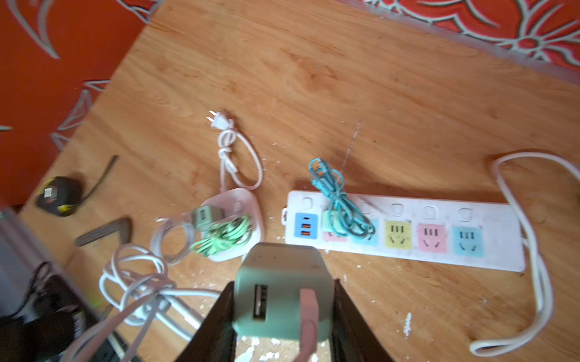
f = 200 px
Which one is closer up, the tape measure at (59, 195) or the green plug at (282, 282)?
the green plug
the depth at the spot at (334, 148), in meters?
0.350 meters
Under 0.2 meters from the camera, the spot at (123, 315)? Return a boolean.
true
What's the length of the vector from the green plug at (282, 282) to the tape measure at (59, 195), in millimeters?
544 millimeters
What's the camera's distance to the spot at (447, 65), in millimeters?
341 millimeters
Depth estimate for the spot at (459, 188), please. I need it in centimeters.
30.5 centimeters
